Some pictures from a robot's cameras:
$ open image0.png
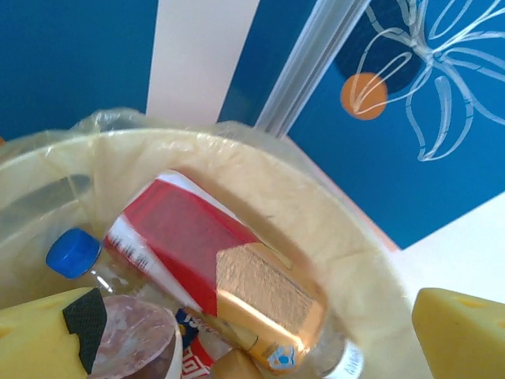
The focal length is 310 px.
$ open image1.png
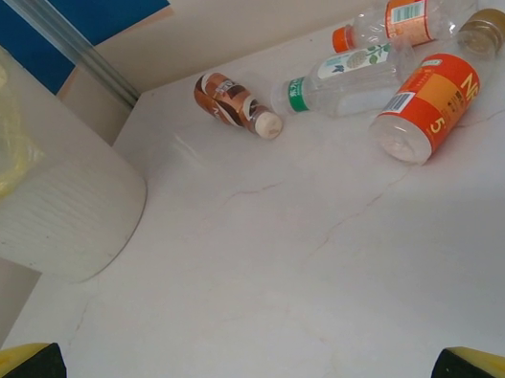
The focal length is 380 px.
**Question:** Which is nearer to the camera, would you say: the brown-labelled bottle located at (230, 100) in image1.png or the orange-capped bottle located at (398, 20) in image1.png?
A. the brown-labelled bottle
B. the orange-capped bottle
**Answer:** B.

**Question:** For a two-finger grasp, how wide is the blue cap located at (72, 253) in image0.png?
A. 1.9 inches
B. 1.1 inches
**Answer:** B.

